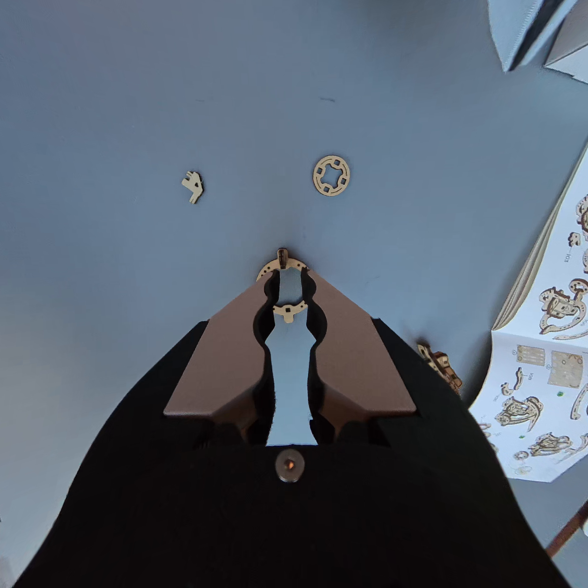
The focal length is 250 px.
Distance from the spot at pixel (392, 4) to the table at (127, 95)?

around 14.3 centimetres

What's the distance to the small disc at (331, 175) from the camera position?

around 14.9 centimetres

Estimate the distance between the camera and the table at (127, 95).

around 13.1 centimetres

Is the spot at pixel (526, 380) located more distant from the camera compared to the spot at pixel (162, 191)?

yes

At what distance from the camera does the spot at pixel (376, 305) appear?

around 17.9 centimetres

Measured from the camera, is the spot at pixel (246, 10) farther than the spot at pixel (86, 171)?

no

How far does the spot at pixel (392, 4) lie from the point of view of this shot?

around 12.3 centimetres

